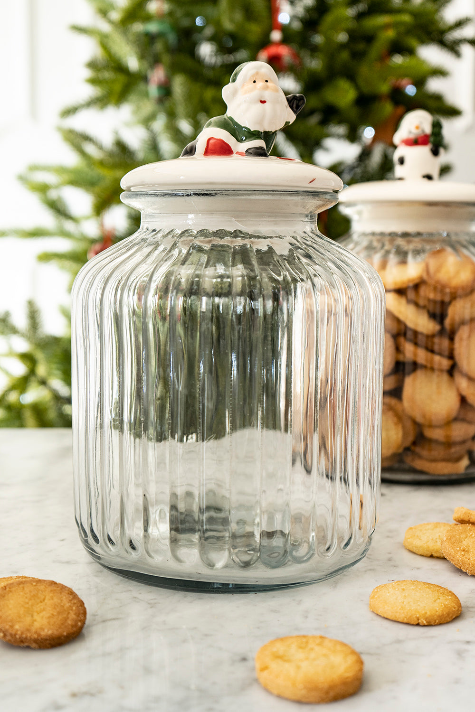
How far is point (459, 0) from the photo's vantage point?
6.95ft

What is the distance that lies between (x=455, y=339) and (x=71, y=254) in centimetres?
93

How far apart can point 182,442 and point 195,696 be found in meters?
0.14

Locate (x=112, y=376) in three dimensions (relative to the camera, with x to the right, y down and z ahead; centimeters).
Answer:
(-8, 1, 44)

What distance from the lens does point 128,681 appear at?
330 mm

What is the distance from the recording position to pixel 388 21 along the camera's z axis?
1.11 meters

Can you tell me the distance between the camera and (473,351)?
2.09 feet

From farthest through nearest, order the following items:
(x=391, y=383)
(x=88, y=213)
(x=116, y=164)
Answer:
(x=88, y=213) > (x=116, y=164) > (x=391, y=383)

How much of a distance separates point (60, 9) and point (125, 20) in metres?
1.30

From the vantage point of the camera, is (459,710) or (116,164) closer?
(459,710)

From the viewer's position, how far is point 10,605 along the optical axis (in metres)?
0.36

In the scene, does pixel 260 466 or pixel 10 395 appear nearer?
pixel 260 466

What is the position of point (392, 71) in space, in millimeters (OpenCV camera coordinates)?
(250, -460, 1114)

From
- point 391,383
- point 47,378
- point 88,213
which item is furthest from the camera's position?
point 88,213

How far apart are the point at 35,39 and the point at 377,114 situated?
1.61 metres

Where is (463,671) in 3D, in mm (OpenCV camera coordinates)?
(113, 158, 346)

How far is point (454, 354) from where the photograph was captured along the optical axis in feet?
2.08

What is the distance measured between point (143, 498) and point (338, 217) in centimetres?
88

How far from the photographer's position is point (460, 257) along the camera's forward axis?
64cm

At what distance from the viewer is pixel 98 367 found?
0.45m

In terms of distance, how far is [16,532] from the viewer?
1.75ft

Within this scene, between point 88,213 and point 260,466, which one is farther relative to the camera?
point 88,213

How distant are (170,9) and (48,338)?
2.20 ft
